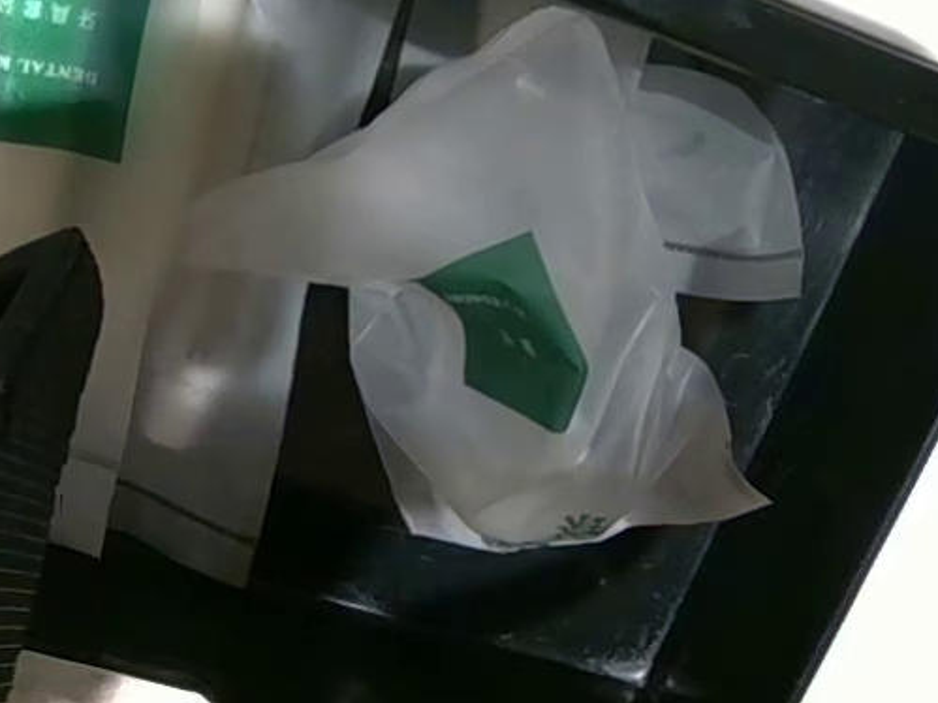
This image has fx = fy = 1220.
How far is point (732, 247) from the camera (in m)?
0.17
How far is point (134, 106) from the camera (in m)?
0.17
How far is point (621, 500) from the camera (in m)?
0.18
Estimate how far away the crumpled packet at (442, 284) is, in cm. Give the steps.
Physical size ~ 6.7 cm
Opposite edges: (384, 113), (531, 545)
Size in pixels = sqrt((531 - 384)**2 + (545 - 113)**2) = 456 px
Depth = focal length * physical size / size in pixels = 1220 * 6.7 / 456 = 17.9 cm
